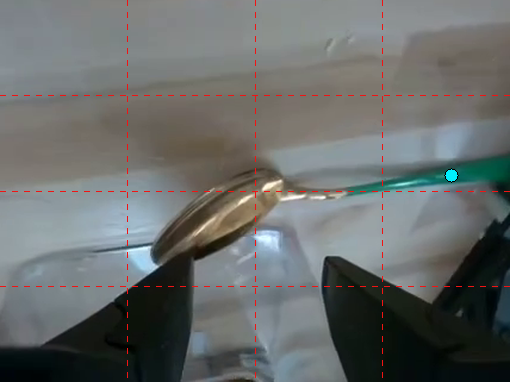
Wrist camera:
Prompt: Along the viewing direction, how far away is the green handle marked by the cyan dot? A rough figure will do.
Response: Its depth is about 19 cm.

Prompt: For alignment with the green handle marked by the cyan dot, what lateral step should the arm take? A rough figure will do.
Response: For the green handle marked by the cyan dot: 10 cm right.

